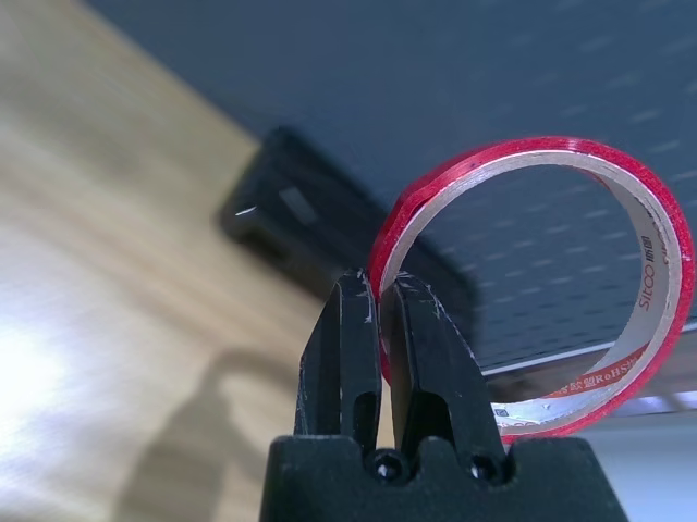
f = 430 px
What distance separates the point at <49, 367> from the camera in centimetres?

Approximately 17.3 cm

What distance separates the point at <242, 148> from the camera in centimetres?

Approximately 28.3 cm

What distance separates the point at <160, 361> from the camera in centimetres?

Approximately 19.9 cm

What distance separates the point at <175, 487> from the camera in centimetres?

Approximately 18.2 cm

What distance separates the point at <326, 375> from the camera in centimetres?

Approximately 8.7 cm

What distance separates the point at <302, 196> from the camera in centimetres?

Approximately 25.3 cm

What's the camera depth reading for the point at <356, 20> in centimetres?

Approximately 21.9 cm

